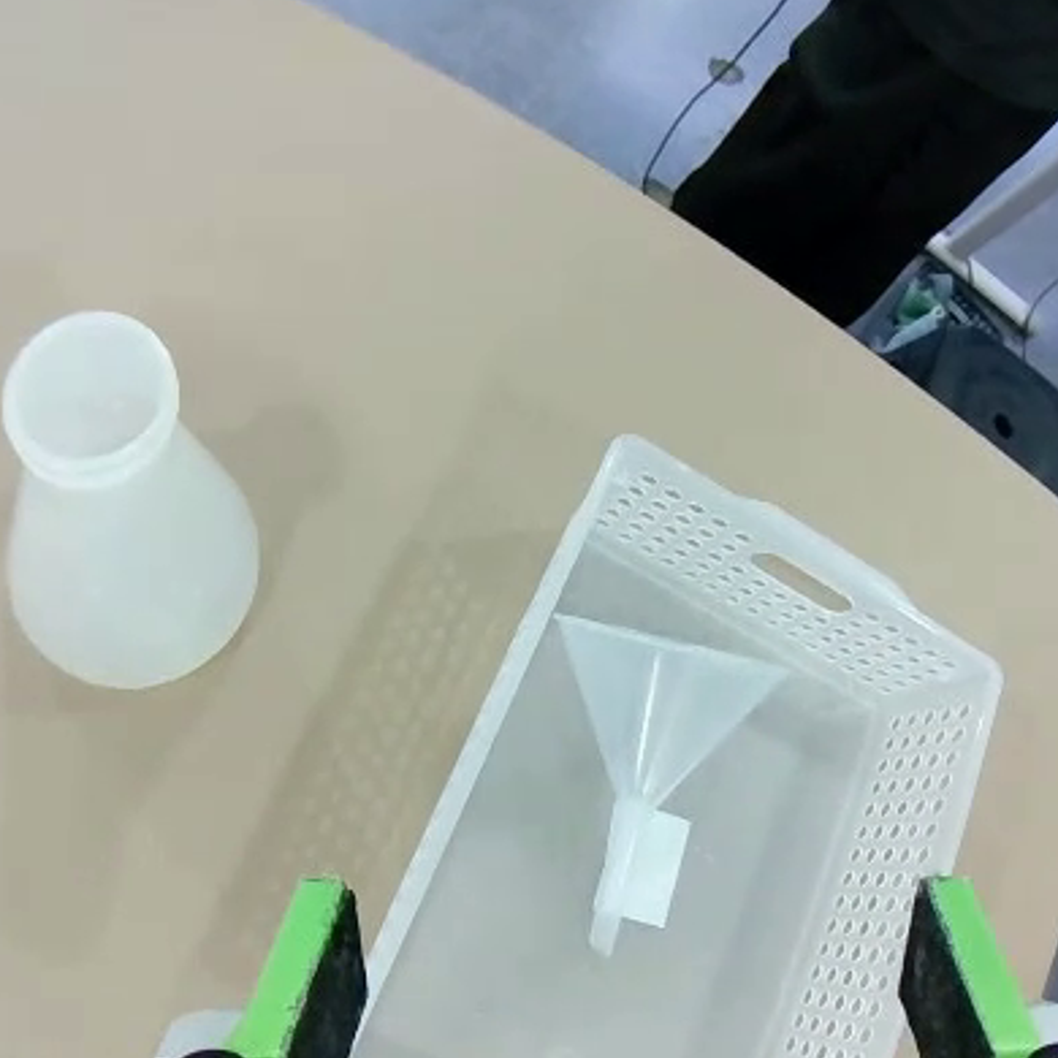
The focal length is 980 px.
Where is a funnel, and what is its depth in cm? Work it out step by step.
Location: (668, 701)
Endpoints: (599, 950), (671, 641)
Size in pixels = sqrt((671 - 599)**2 + (950 - 641)**2) = 317 px
Actual size ~ 14.2 cm
Distance from the camera = focal length * actual size / size in pixels = 980 * 14.2 / 317 = 43.9 cm
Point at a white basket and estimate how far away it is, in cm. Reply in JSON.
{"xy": [880, 668], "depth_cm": 46.5}
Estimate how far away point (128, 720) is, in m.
0.360
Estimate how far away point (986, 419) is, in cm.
120.6
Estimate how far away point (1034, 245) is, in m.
2.009
